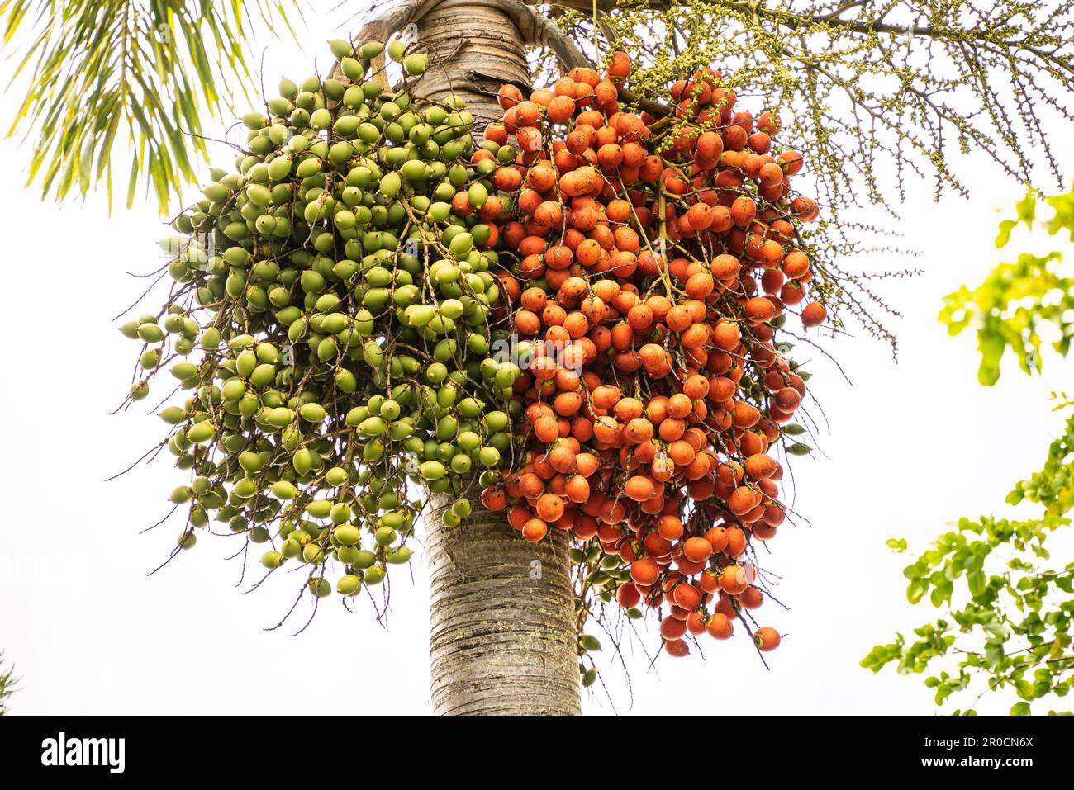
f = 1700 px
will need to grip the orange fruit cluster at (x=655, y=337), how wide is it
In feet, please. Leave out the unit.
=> 1.2
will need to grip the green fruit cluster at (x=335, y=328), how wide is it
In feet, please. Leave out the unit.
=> 1.5
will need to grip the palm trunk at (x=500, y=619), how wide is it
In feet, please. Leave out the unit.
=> 0.6
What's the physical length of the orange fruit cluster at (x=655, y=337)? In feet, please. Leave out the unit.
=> 2.4
